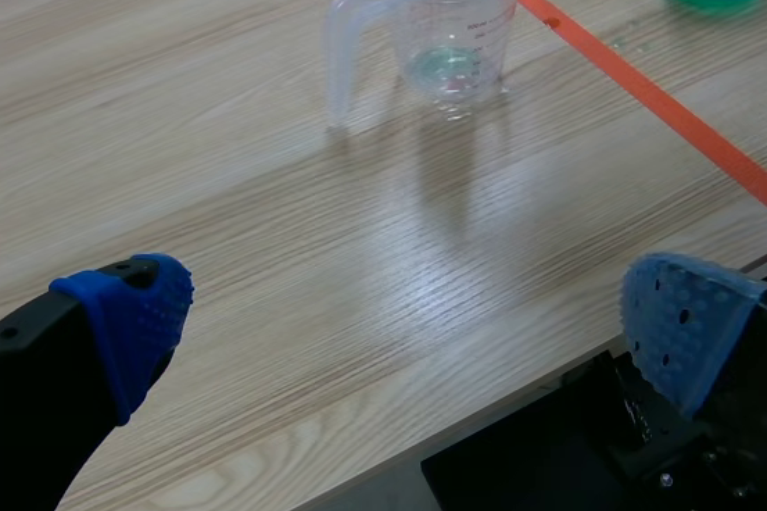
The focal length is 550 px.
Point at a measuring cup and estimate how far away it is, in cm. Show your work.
Position in the image: (450, 31)
Edge pixels: (326, 28), (510, 18)
Size in the image = √((510 − 326)² + (28 − 18)²) = 184 px
Real size ≈ 11.2 cm
Depth = focal length × real size ÷ size in the image = 550 × 11.2 ÷ 184 = 33.5 cm
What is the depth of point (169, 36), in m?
0.46
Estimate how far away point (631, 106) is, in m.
0.36
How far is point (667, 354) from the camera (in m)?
0.09
